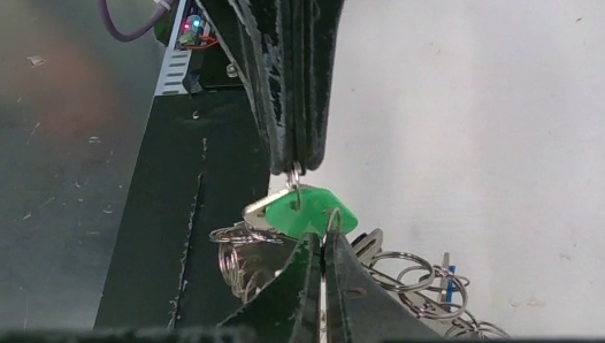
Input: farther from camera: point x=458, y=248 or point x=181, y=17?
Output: Point x=181, y=17
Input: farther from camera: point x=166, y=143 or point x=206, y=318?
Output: Point x=166, y=143
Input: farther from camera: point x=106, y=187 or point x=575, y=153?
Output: Point x=106, y=187
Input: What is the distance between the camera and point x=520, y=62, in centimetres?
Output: 42.9 cm
